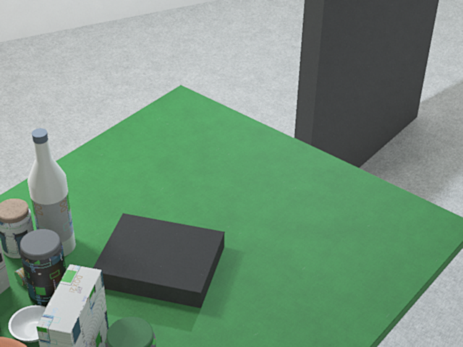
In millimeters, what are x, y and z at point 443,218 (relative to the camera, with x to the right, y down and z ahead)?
(482, 103, 1862)

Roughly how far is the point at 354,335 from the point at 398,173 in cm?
155.1

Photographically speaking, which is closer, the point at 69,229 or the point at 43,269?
the point at 43,269

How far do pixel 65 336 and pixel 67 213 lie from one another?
426 mm

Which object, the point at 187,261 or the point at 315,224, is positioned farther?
the point at 315,224

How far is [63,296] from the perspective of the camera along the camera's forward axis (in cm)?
137.3

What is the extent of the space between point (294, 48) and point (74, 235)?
223.2 centimetres

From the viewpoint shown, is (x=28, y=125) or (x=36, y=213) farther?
(x=28, y=125)

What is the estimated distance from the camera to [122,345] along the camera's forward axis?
4.588 ft

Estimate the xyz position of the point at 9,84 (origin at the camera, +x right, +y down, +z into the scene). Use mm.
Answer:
(-948, -382, 3509)

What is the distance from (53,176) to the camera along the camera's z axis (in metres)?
1.63

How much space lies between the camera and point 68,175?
1.97 m

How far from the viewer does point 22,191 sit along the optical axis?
1.92 m

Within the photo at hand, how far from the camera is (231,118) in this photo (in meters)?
2.16

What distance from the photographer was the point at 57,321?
52.39 inches

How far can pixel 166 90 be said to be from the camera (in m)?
3.49

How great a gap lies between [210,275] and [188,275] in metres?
0.05
